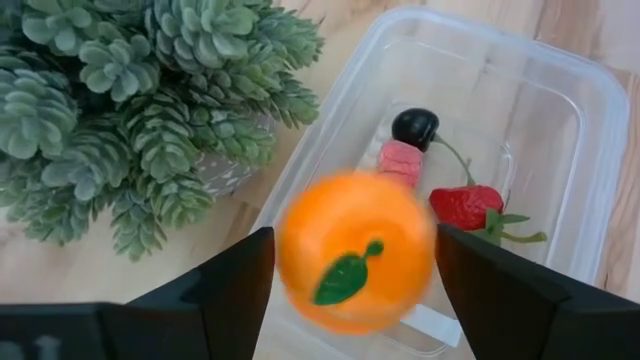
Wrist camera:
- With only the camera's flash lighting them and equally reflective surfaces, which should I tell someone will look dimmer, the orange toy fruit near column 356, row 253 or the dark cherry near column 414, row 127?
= the dark cherry
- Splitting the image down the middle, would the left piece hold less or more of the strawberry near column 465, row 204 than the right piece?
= less
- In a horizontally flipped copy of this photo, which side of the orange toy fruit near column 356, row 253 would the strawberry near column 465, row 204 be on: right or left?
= left
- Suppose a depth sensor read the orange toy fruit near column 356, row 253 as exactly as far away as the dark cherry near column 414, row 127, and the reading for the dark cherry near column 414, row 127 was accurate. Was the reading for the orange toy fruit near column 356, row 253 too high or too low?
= too high
